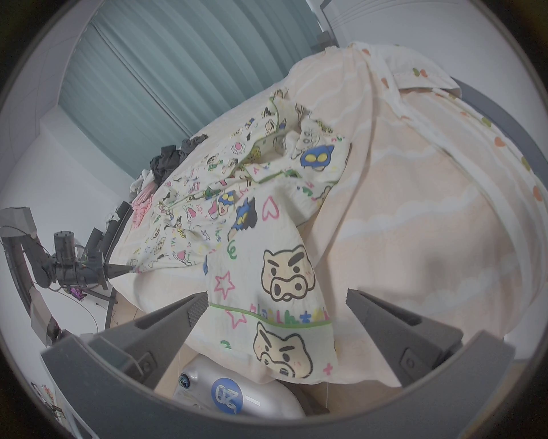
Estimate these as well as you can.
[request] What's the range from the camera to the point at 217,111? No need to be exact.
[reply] approximately 130 centimeters
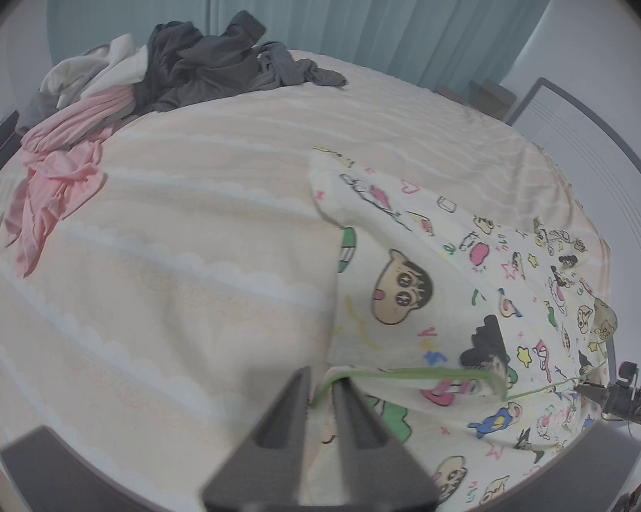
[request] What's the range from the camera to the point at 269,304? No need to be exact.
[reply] approximately 12 centimeters
